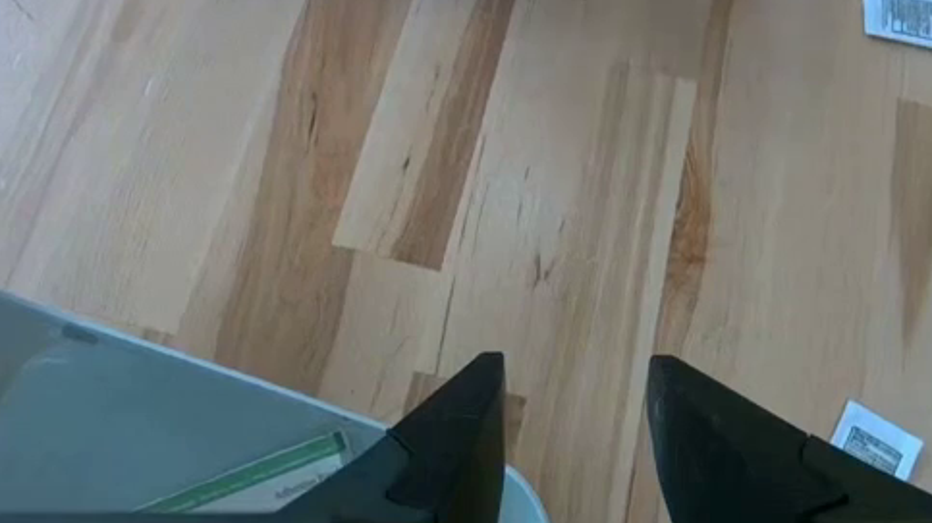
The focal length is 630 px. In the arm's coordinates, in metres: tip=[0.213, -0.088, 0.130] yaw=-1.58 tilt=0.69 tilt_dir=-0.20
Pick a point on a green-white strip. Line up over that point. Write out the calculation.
Green-white strip: pixel (255, 479)
Where the gripper would land: (503, 444)
Gap right in the picture ≈ -0.087 m
Gap up in the picture ≈ -0.013 m
Picture right, in the arm's axes = (cos(yaw), sin(yaw)) = (cos(-1.58), sin(-1.58)) = (-0.009, -1.000)
Picture up, in the arm's axes = (-sin(yaw), cos(yaw)) = (1.000, -0.009)
Move = gap right · picture right + gap up · picture up = -0.087 · (-0.009, -1.000) + (-0.013) · (1.000, -0.009) = (-0.012, 0.087) m
Goal = tip + move = (0.213, -0.088) + (-0.012, 0.087) = (0.201, -0.001) m
Length of the move = √((-0.012)² + 0.087²) = 0.088 m
Already lined up (within 0.02 m)? 0.088 ≥ 0.02, so no
